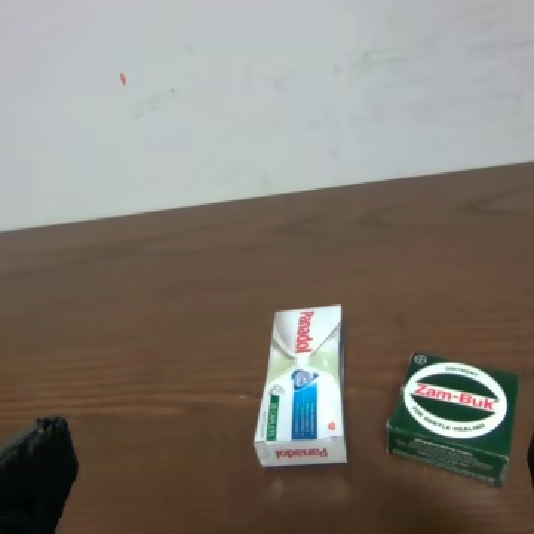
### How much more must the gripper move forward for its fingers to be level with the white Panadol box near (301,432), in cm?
12.9

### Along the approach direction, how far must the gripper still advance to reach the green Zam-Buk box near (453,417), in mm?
128

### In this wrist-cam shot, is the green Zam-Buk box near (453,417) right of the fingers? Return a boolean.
True

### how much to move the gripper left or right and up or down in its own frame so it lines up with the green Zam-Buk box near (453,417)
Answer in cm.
right by 9.0, then down by 11.6

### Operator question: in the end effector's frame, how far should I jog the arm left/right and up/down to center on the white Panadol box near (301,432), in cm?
right by 0.8, then down by 12.7

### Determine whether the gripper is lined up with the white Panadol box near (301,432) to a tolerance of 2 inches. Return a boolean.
False

